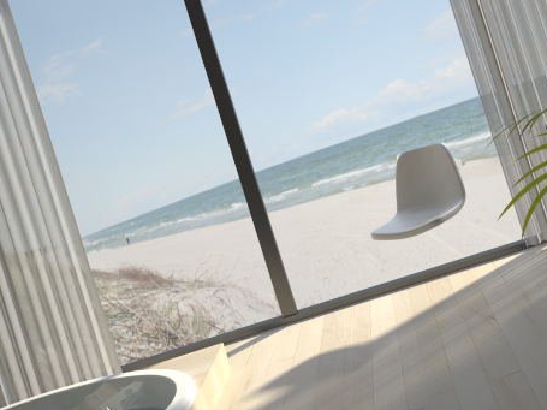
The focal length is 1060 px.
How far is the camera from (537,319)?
4.15 metres

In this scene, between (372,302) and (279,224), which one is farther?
(279,224)

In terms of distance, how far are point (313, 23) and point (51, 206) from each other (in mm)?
10466

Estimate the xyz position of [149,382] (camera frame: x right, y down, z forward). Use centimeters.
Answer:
(-52, 74, 472)

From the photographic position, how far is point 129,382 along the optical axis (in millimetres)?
4813

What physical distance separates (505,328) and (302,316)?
59.8 inches

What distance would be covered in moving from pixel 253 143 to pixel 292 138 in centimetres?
58

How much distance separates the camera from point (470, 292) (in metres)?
4.89

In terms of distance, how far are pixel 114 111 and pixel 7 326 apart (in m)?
10.0

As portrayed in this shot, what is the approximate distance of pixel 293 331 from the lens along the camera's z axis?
5320 millimetres

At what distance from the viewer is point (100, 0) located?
1522 cm

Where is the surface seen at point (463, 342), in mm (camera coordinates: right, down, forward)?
(735, 525, 4189)

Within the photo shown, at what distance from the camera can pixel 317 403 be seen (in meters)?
4.07

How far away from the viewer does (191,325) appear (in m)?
15.7

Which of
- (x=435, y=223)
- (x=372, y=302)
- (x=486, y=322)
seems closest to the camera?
(x=486, y=322)

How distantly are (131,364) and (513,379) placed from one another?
254cm

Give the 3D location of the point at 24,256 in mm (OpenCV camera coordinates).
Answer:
(-1224, 242, 5481)

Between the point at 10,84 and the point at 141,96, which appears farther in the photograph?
the point at 141,96

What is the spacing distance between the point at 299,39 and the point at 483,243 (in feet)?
13.2

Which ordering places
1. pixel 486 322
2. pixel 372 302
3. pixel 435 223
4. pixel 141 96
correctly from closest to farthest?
pixel 486 322 → pixel 435 223 → pixel 372 302 → pixel 141 96

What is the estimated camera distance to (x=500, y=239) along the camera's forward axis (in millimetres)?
15573

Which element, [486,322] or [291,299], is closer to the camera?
[486,322]

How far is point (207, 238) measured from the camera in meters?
15.7
